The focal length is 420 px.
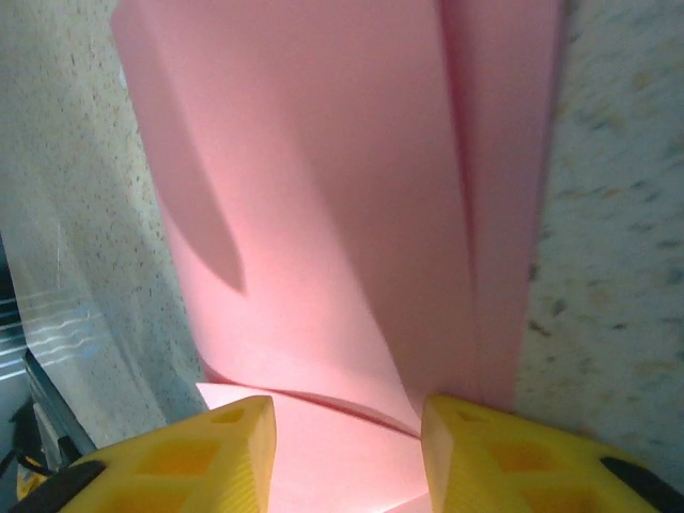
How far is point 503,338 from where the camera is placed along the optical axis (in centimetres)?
7.8

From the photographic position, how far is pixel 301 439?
131mm

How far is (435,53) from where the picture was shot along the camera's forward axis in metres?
0.074

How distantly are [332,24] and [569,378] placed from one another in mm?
83

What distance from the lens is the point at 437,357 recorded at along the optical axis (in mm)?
89

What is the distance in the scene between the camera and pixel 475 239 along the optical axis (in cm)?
7.8

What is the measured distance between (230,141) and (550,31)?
8.8cm

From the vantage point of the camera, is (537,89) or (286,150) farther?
(286,150)

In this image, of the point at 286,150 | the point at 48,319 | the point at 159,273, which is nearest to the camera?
the point at 286,150

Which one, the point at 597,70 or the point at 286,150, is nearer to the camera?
the point at 597,70

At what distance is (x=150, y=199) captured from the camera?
0.177m

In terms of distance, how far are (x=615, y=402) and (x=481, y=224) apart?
0.119ft

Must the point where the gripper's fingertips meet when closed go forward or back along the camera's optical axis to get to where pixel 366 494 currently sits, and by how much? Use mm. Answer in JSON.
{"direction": "forward", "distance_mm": 23}

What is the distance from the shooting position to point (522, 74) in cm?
6.6

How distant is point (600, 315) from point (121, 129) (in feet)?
0.638

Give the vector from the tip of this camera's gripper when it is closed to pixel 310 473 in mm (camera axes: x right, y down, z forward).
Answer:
(-12, 33, 39)

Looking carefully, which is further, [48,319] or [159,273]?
[48,319]

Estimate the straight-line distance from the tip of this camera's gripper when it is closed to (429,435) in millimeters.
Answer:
18

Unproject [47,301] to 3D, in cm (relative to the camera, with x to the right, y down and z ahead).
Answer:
(-27.9, 3.9, 39.1)

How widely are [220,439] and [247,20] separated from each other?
0.099 meters

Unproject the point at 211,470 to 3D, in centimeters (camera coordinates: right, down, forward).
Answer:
(-2.0, 3.1, 6.2)

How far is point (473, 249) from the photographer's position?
3.07 inches

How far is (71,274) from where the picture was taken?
304 mm

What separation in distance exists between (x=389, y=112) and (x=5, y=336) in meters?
0.715

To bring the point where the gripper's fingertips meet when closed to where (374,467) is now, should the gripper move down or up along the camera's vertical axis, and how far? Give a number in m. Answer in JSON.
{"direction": "down", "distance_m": 0.020}

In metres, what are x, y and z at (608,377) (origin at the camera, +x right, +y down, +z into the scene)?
(0.043, 0.019, 0.067)

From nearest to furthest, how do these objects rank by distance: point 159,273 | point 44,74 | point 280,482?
point 280,482 → point 159,273 → point 44,74
